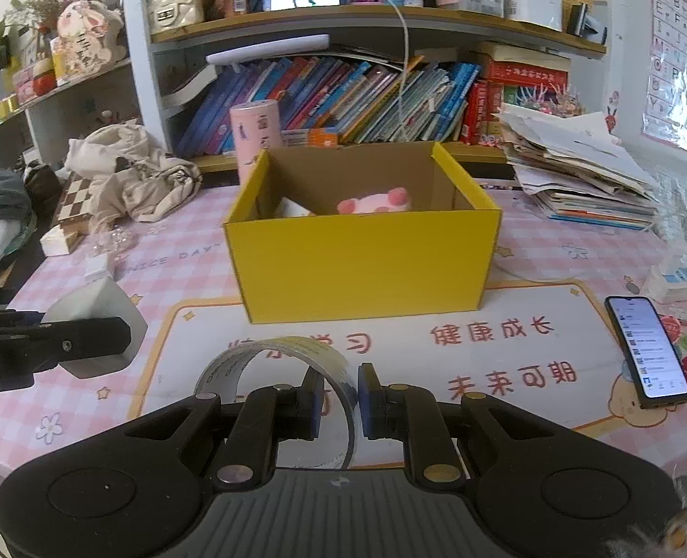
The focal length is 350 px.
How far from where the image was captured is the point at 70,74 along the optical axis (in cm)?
47.2

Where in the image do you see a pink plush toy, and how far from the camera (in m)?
(376, 203), 0.396 m

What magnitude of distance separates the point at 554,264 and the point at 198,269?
18.86 inches

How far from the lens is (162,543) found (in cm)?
3.5

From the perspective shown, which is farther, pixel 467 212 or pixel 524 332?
pixel 524 332

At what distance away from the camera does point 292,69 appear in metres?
0.60

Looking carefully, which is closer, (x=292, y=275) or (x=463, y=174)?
(x=292, y=275)

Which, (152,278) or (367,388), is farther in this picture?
(152,278)

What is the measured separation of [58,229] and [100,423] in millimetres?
438

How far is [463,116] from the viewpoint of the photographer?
2.203 ft

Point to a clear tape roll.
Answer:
(284, 379)

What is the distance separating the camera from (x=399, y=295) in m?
0.34

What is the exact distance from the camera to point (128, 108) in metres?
0.75

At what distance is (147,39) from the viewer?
0.46m

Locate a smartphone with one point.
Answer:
[647,351]

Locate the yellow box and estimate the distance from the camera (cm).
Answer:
(364,262), 31.0 cm

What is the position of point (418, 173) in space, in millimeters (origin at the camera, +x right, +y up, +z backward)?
(106, 149, -475)

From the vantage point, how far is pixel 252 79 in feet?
2.00

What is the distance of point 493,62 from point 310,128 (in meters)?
0.42

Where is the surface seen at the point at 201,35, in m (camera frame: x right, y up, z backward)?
(-0.285, 0.498, -0.548)

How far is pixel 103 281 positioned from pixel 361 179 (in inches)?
15.20
